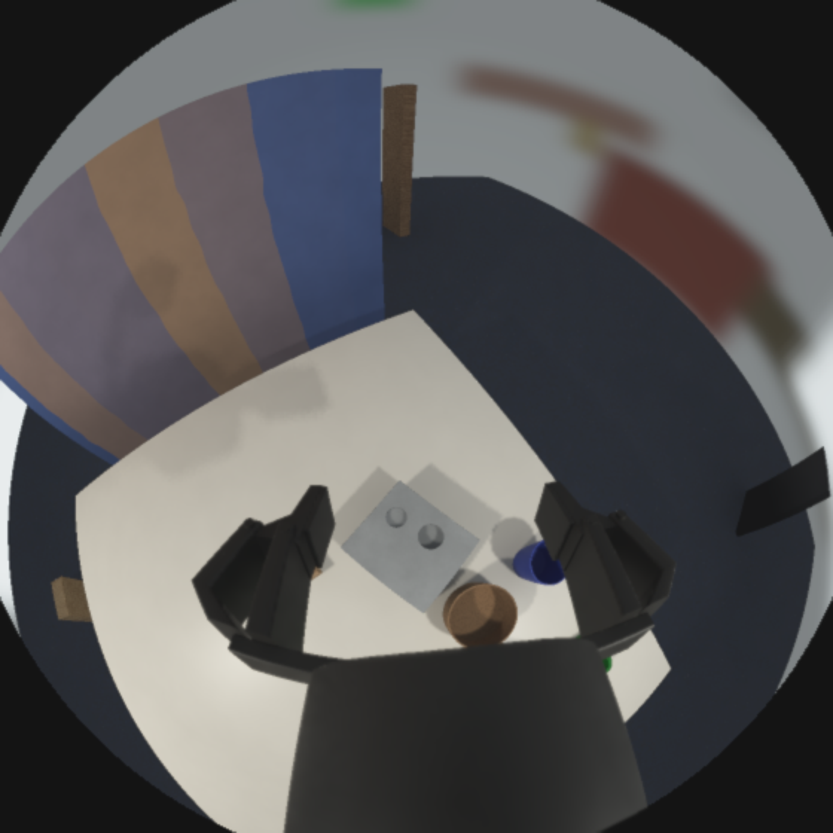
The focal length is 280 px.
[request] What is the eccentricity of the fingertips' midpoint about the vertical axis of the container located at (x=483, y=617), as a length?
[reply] 11.7cm
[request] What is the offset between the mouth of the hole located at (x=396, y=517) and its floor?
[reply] 0.6cm
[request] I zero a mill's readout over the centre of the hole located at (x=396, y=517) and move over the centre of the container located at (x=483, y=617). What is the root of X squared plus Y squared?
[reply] 15.0cm
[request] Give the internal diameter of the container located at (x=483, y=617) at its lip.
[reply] 7.5cm
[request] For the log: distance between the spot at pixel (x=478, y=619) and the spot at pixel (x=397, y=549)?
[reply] 13.8cm
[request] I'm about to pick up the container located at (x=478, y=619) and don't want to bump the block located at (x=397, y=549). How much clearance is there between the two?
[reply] 1.8cm
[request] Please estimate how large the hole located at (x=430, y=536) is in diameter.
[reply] 2.9cm
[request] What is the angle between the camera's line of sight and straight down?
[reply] 29 degrees
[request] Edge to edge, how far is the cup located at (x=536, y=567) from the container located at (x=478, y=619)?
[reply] 2.7cm
